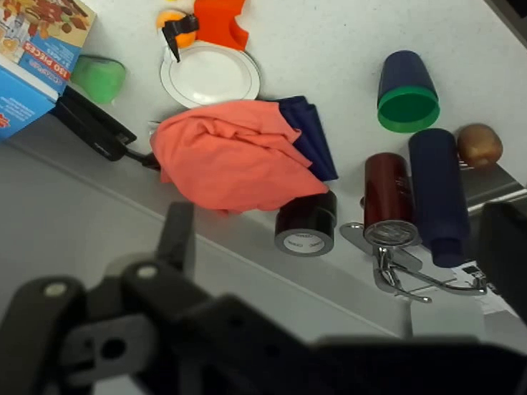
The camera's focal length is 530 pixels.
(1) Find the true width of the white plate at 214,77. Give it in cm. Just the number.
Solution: 14.9
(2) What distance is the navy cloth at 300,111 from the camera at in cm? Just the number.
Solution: 83.4
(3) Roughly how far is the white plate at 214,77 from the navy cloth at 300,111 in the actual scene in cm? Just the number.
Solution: 14.9
